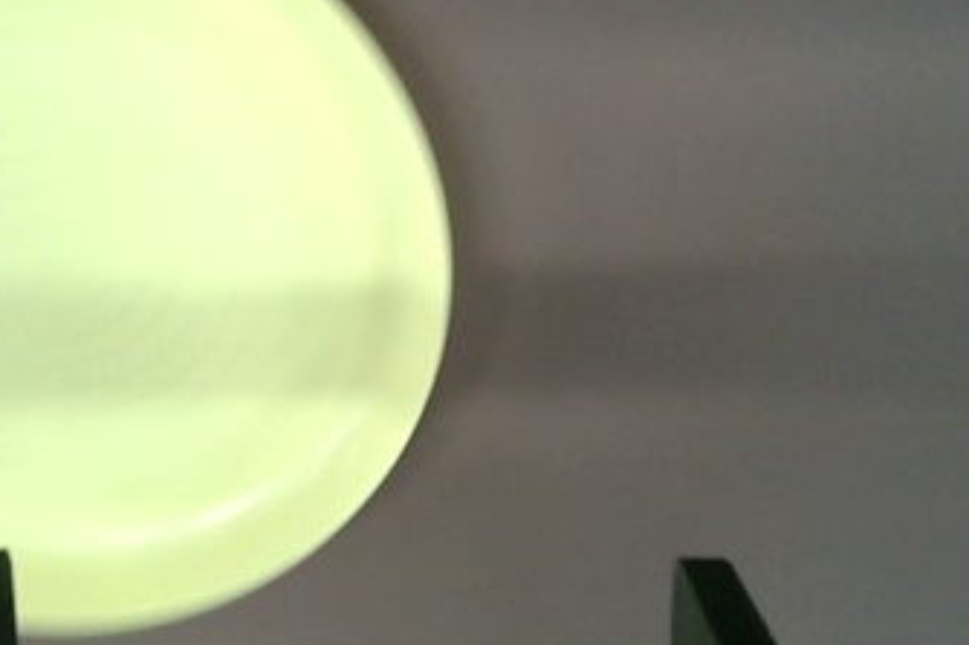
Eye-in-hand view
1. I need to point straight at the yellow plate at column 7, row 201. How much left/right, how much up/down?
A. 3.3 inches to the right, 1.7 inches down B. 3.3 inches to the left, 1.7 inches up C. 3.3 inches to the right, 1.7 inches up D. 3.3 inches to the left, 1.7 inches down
B.
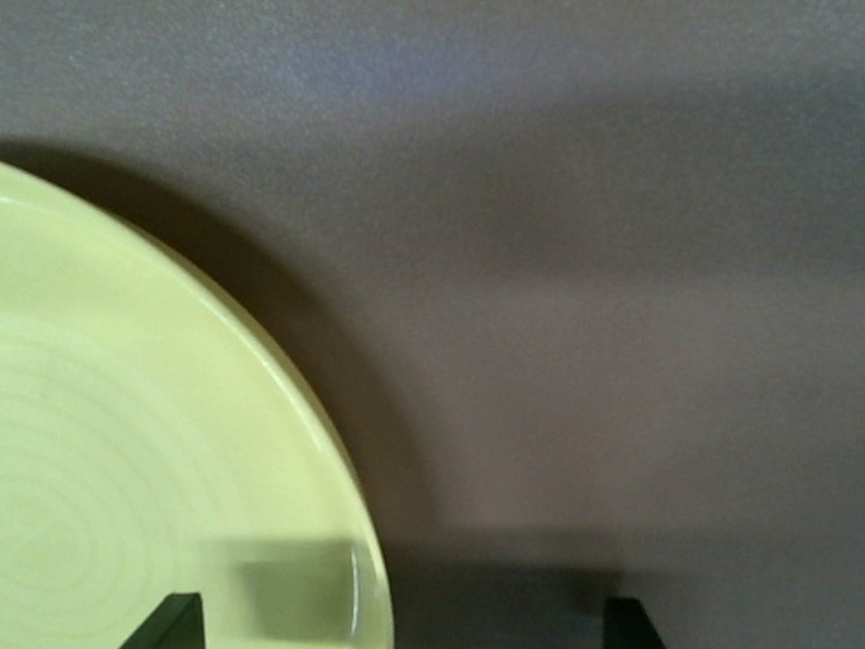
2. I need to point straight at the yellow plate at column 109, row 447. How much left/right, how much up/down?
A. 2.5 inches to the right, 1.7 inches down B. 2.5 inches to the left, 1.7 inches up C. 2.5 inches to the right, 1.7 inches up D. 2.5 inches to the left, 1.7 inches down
B.
